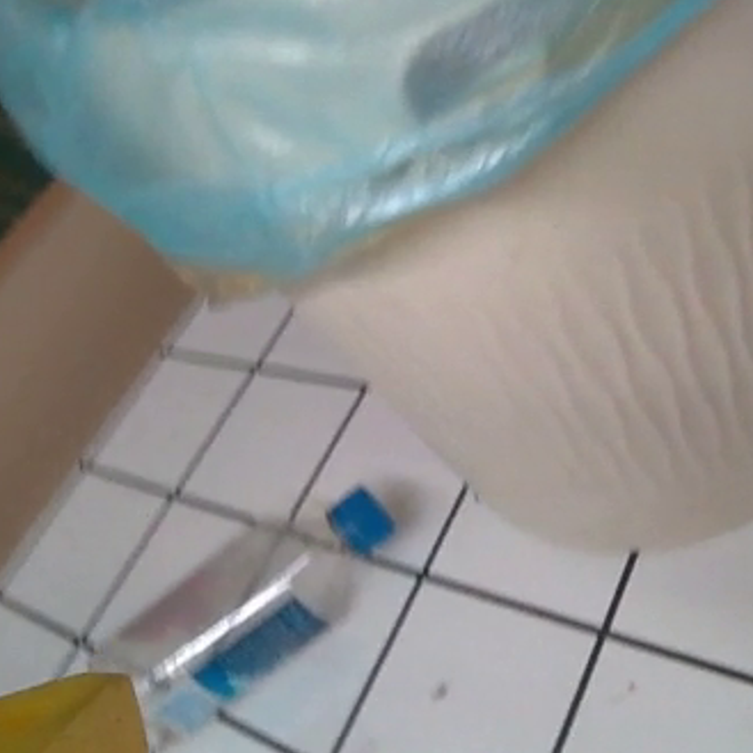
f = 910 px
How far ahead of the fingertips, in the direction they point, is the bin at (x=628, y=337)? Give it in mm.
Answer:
188
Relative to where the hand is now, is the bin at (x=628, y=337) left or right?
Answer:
right
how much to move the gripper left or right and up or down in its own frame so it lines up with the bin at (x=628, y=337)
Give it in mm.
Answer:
55 right, then 41 down
